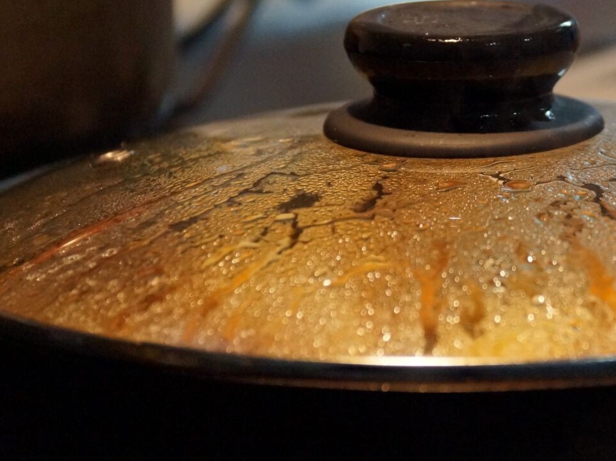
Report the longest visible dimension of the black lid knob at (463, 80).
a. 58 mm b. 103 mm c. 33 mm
a
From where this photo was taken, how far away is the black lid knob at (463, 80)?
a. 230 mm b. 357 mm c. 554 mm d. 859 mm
b
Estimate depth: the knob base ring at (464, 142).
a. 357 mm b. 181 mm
a
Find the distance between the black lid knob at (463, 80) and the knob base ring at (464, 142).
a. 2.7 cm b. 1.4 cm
b
